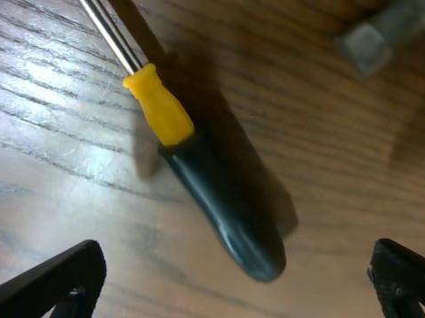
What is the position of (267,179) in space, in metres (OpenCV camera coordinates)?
(0.023, 0.008, 0.116)

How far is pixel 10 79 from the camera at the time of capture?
0.095 m

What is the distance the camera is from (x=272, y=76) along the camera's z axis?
0.307 feet

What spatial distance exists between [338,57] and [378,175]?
5.5 cm

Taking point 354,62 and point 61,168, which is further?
point 61,168

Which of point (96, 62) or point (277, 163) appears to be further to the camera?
point (277, 163)

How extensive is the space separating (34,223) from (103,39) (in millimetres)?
89

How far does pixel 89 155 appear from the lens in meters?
0.111

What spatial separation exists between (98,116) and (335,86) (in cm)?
8.2

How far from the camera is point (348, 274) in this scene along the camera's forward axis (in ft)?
0.496

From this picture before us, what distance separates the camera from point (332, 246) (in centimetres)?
13.9

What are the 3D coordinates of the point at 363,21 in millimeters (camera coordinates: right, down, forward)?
(42, -38, 76)

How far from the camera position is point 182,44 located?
3.50 inches

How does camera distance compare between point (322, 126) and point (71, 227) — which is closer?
point (322, 126)

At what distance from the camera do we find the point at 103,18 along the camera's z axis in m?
0.080

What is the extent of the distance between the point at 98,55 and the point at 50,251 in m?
0.099

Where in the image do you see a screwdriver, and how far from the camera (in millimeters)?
(218,207), 104 millimeters

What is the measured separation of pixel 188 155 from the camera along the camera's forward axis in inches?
3.71
